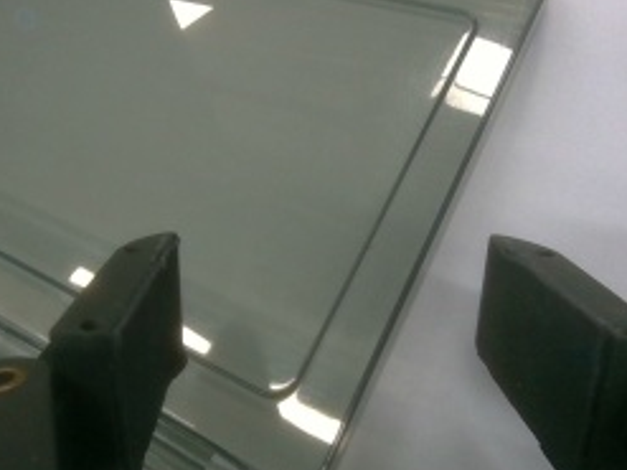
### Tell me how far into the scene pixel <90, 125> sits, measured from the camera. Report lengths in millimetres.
Its depth is about 163 mm.

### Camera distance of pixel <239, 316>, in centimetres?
13 cm, roughly.

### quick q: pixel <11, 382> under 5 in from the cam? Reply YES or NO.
YES.

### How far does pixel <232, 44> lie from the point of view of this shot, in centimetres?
16 cm from the camera.

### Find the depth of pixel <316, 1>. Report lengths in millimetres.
I'd estimate 161 mm.

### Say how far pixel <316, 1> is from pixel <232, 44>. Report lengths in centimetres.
Somewhere around 3 cm.

